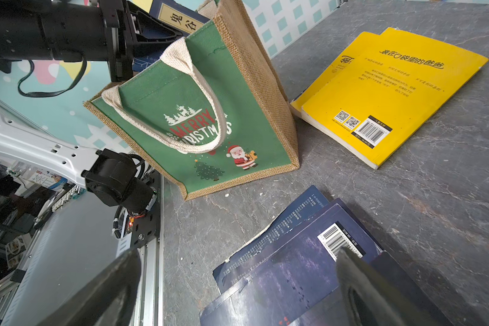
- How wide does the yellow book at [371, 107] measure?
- roughly 147 mm
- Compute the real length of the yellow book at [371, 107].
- around 213 mm
